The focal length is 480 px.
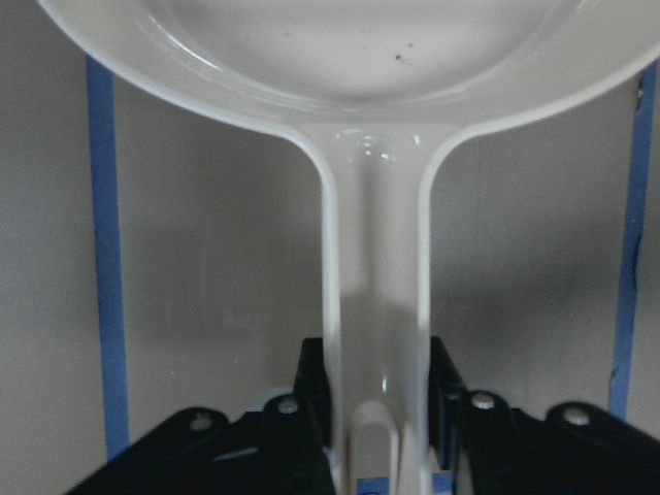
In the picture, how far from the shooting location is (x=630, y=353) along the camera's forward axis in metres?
0.243

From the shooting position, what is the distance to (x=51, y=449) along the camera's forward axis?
209 mm

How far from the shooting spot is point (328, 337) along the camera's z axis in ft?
0.445

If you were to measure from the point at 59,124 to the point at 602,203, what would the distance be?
244 mm

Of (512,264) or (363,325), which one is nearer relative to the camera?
(363,325)

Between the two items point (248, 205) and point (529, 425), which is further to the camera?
point (248, 205)

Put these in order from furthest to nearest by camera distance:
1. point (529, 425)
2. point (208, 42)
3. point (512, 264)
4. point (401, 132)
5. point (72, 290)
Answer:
1. point (512, 264)
2. point (72, 290)
3. point (208, 42)
4. point (401, 132)
5. point (529, 425)

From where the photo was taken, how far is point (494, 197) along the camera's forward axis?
8.79 inches

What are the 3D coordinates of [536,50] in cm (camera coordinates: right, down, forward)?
(7.0, -6.9, 16.9)

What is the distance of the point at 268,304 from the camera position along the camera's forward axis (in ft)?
0.703

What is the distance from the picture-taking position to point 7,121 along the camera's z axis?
192mm

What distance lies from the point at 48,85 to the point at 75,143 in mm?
25

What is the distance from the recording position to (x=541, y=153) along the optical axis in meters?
0.224

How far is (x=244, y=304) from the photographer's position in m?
0.213

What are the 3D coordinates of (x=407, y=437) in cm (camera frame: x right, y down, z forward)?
(2.0, 5.4, 13.6)

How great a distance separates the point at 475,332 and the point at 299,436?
0.152 meters

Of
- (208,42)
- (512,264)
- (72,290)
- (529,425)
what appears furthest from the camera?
(512,264)

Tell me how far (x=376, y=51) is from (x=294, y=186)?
0.214ft

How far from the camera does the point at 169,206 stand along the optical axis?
0.669ft

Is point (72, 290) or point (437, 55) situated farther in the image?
point (72, 290)

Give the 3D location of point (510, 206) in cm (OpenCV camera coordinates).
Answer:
(8.1, -1.9, 22.5)

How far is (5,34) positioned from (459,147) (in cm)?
19.2

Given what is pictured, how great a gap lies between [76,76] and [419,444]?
0.188 meters
